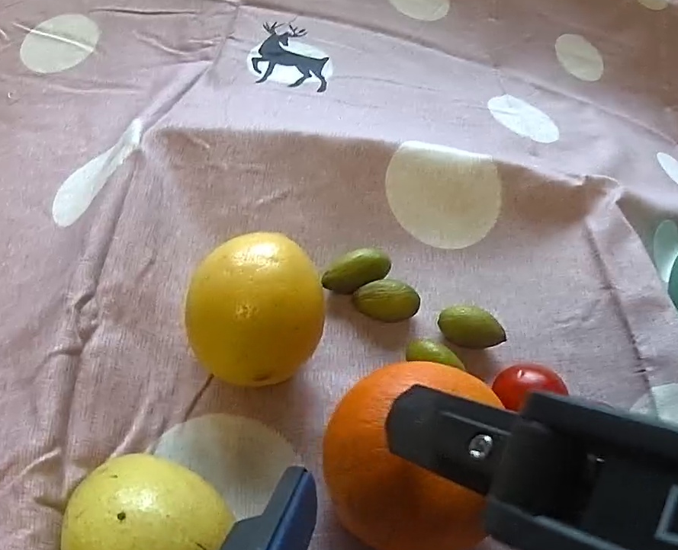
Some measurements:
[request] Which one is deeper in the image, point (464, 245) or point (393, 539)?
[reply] Point (464, 245)
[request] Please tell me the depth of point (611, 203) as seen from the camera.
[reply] 25.3 cm
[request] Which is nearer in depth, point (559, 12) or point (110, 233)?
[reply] Point (110, 233)
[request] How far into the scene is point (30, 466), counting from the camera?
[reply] 11.1 cm
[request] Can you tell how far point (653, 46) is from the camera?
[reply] 46.0 cm
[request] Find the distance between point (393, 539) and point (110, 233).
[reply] 15.8 cm
